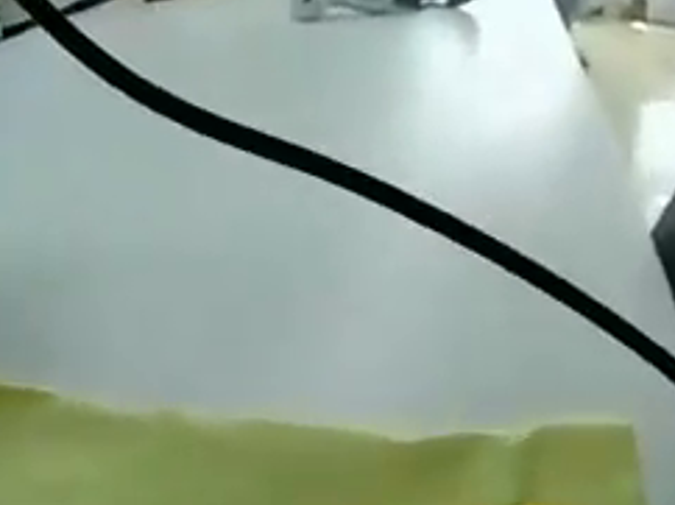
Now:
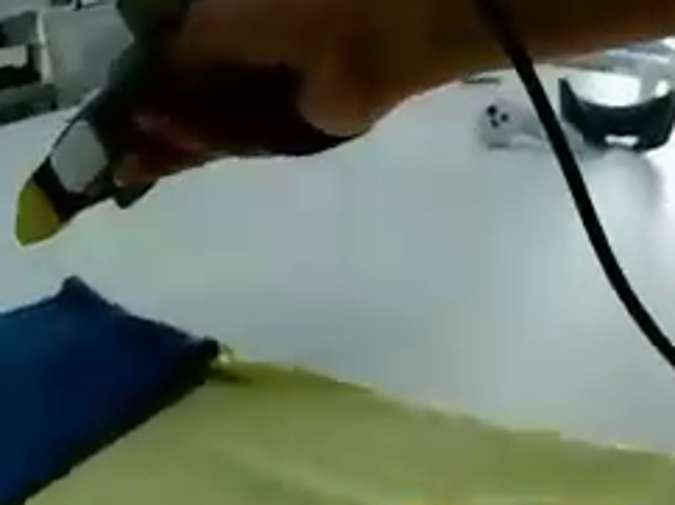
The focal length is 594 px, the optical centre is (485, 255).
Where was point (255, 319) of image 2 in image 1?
[95, 178]
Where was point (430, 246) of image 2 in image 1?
[253, 97]
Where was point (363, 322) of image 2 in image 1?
[195, 157]
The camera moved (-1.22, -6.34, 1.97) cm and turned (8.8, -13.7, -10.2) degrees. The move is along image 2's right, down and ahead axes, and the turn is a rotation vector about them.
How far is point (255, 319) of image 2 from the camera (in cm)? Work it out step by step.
Match in image 1: (95, 178)
Lens distortion: too large to triangulate
Estimated depth ≈ 30.8 cm
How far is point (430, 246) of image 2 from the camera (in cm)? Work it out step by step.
Match in image 1: (253, 97)
Lens distortion: too large to triangulate
Estimated depth ≈ 41.7 cm
